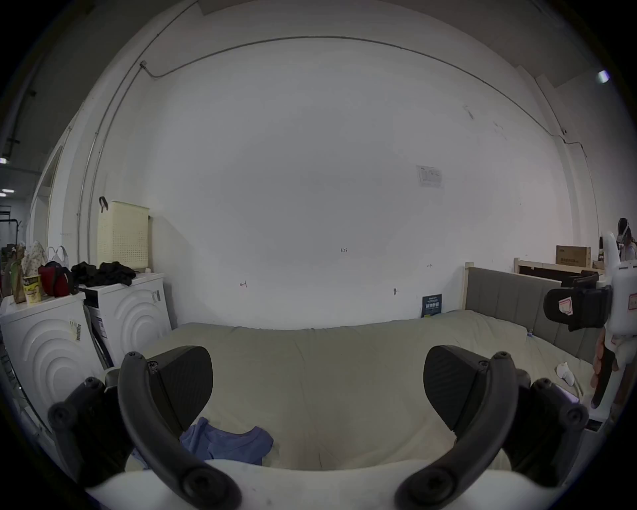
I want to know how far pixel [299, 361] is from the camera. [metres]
0.733 m.

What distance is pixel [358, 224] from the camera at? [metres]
1.149 m.

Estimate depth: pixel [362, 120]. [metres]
1.114 m.

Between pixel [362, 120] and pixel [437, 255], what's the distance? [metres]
1.111 m.

